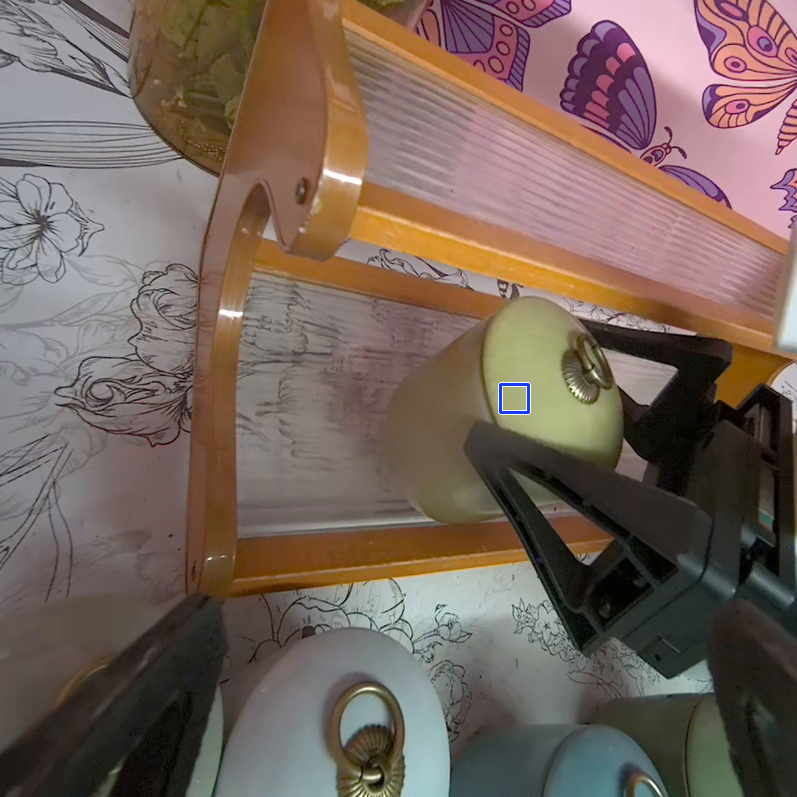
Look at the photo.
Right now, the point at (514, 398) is ten centimetres from the gripper tips.
